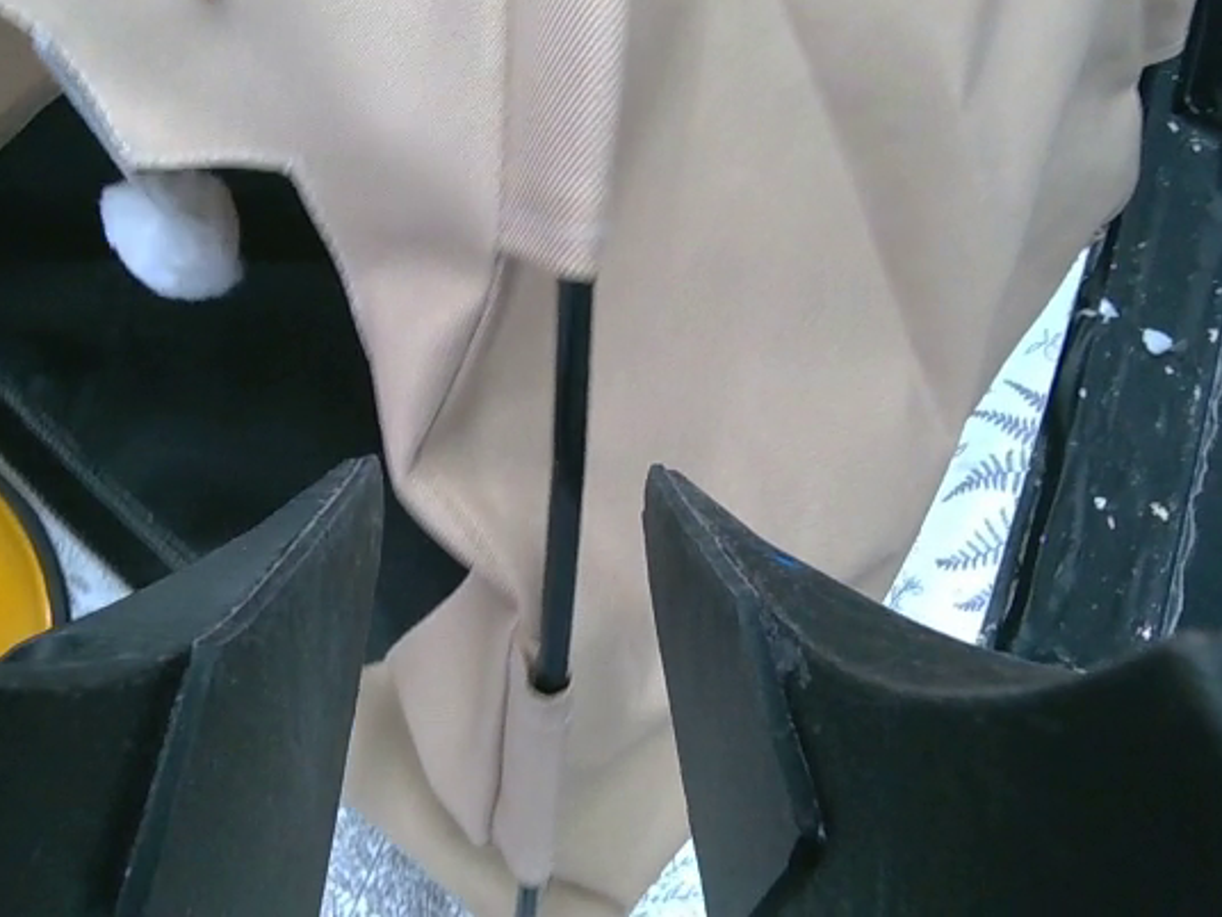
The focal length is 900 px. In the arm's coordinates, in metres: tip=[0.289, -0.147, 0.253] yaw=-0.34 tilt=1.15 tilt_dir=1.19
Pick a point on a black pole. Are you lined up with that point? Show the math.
Black pole: pixel (564, 487)
Going straight down, the gripper lands at: (496, 510)
Offset right in the image ≈ 0.010 m
Offset up in the image ≈ 0.001 m
Image right, in the arm's axes = (cos(yaw), sin(yaw)) = (cos(-0.34), sin(-0.34)) = (0.943, -0.333)
Image up, in the arm's axes = (-sin(yaw), cos(yaw)) = (0.333, 0.943)
Move = offset right × image right + offset up × image up = 0.010 × (0.943, -0.333) + 0.001 × (0.333, 0.943) = (0.010, -0.002) m
Target = tip + move = (0.289, -0.147) + (0.010, -0.002) = (0.299, -0.149) m
Distance to move = √(0.010² + (-0.002)²) = 0.010 m
Lined up (within 0.02 m)? 0.010 < 0.02, so yes
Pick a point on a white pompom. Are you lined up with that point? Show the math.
White pompom: pixel (169, 238)
Going straight down, the gripper lands at: (496, 510)
Offset right in the image ≈ -0.101 m
Offset up in the image ≈ 0.098 m
Image right, in the arm's axes = (cos(yaw), sin(yaw)) = (cos(-0.34), sin(-0.34)) = (0.943, -0.333)
Image up, in the arm's axes = (-sin(yaw), cos(yaw)) = (0.333, 0.943)
Move = offset right × image right + offset up × image up = -0.101 × (0.943, -0.333) + 0.098 × (0.333, 0.943) = (-0.063, 0.126) m
Target = tip + move = (0.289, -0.147) + (-0.063, 0.126) = (0.226, -0.021) m
Distance to move = √((-0.063)² + 0.126²) = 0.141 m
Lined up (within 0.02 m)? 0.141 ≥ 0.02, so no
